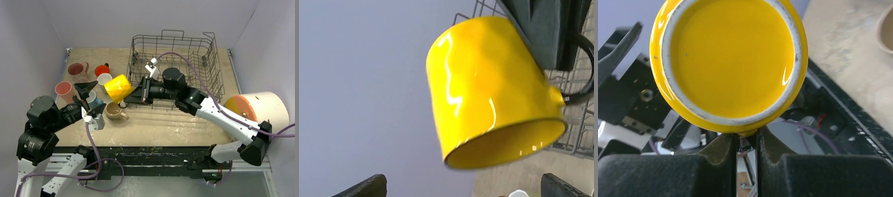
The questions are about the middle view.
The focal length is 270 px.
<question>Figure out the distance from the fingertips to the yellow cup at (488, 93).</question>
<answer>52 mm</answer>
